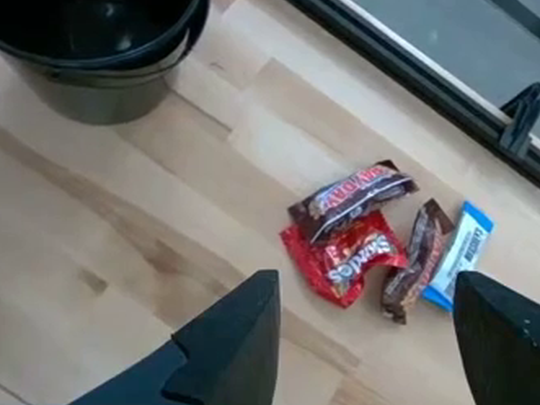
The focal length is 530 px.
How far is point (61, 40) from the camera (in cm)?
38.9
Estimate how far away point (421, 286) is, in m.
0.395
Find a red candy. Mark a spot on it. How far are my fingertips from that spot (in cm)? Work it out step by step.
Where the fingertips would meet: pixel (382, 300), depth ≈ 10.9 cm
Red candy: pixel (336, 260), depth ≈ 39.0 cm
Ahead = object depth − fingertip depth = 39.0 − 10.9 = 28.1 cm
Right of the fingertips ≈ -0.6 cm
Down from the fingertips ≈ 1.9 cm
Total distance = √(ahead² + right² + down²) = √(28.1² + (-0.6)² + 1.9²) = 28.2 cm
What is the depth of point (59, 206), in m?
0.366
